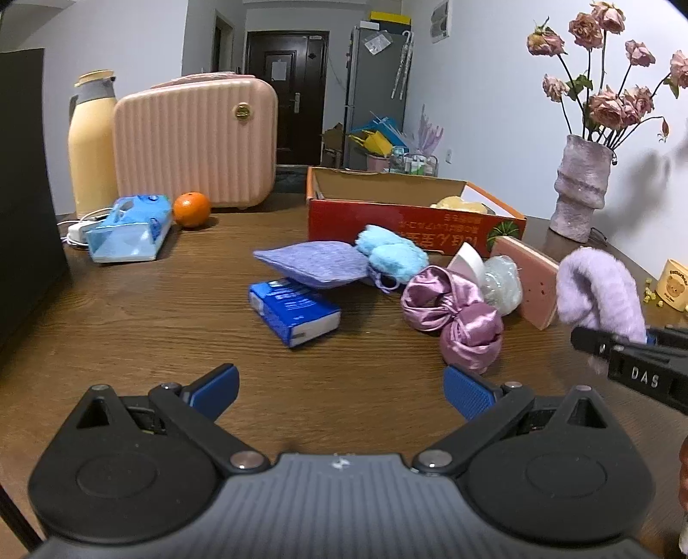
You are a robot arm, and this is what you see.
Input: The open red cardboard box at (413, 219) is how far from the camera?
a: 0.292 m b: 0.205 m c: 0.592 m d: 0.416 m
Output: d
Input: what is distance between the lavender pouch at (314, 262) and pixel (318, 37)
a: 2.787 m b: 4.905 m
Output: b
Input: Give the depth of the yellow flask at (93, 142) relative to the camera.
a: 0.307 m b: 0.218 m c: 0.433 m
Output: c
